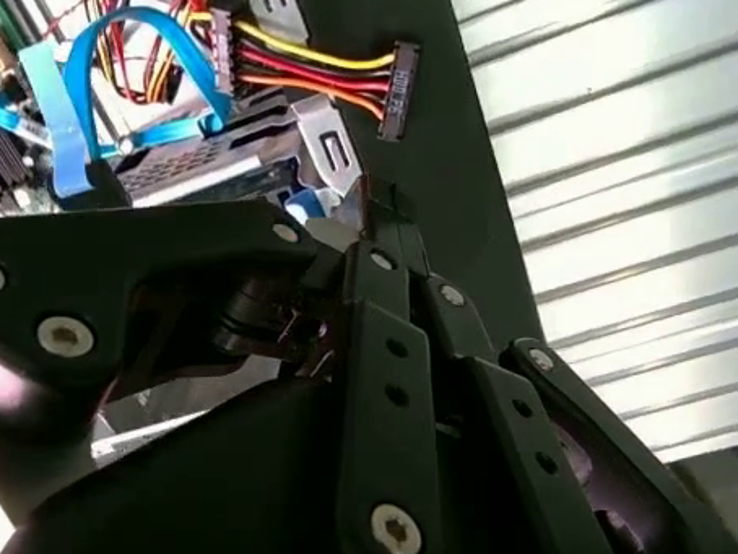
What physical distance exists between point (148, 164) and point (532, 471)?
21.7cm

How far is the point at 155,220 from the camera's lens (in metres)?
0.098

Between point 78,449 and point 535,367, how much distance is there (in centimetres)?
8.0

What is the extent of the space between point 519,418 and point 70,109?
0.383 ft

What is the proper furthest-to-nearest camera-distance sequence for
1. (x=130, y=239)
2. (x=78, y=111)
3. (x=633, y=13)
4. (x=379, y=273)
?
(x=633, y=13) → (x=78, y=111) → (x=379, y=273) → (x=130, y=239)

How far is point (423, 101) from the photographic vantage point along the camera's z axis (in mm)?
173

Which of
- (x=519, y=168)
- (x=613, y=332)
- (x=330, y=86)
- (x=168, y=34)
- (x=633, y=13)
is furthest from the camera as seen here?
(x=613, y=332)

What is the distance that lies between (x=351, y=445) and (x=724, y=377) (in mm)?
455

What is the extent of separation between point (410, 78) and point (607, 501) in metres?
0.103

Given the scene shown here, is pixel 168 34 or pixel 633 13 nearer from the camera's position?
pixel 168 34

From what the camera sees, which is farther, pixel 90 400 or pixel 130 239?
pixel 130 239

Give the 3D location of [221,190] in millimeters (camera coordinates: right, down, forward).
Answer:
(-49, -29, 210)

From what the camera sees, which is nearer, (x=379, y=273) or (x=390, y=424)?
(x=390, y=424)

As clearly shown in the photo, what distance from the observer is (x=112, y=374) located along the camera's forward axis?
2.78 inches

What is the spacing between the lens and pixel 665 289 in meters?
0.416

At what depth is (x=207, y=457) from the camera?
0.236ft

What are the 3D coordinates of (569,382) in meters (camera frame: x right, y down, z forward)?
(0.037, 0.019, 0.121)

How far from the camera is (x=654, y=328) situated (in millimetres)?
431

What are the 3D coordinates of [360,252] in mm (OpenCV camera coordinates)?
(-2, -5, 123)

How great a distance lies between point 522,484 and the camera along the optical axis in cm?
8.1

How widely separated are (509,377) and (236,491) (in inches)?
1.99

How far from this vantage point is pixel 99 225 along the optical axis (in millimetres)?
90

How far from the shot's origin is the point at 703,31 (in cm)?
33.5
